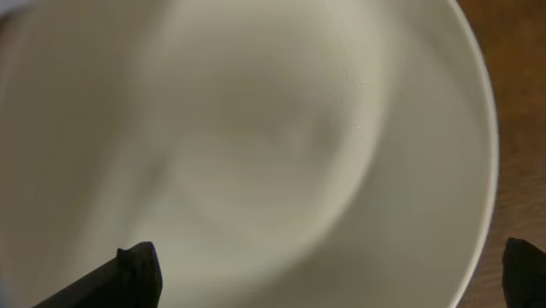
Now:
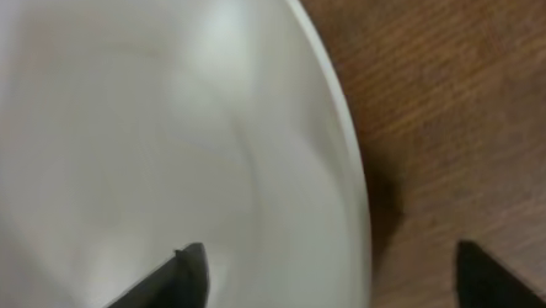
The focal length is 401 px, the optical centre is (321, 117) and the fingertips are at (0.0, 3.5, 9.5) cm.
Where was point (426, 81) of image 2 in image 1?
[509, 90]
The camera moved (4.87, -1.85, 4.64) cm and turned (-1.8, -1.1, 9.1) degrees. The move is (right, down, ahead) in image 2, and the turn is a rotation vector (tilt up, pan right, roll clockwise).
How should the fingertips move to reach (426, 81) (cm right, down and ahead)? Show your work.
Match in image 1: (509, 90)
Lens distortion: small
Without the rotation = (509, 90) rotated by (1.8, 1.1, -9.1) degrees = (511, 47)
Shift in x = 511 - 426 = 85 px
Pixels from centre = 511 - 321 = 190 px
Depth = (focal length * move right - pixels from centre * move ahead) / shift = (401 * 4.87 - 190 * 4.64) / 85 = (1952.87 - 881.6) / 85 = 1071.27 / 85 = 12.6 cm
Right of the camera = (x - centre x) * depth / focal length = (426 - 321) * 12.6 / 401 = 3.3 cm
Down from the camera = (y - centre y) * depth / focal length = (81 - 117) * 12.6 / 401 = -1.1 cm
Offset = (right, down, depth) - fingertips = (3.3, -1.1, 12.6) - (0.0, 3.5, 9.5) = (3.3, -4.6, 3.1) cm
Between the fingers? no
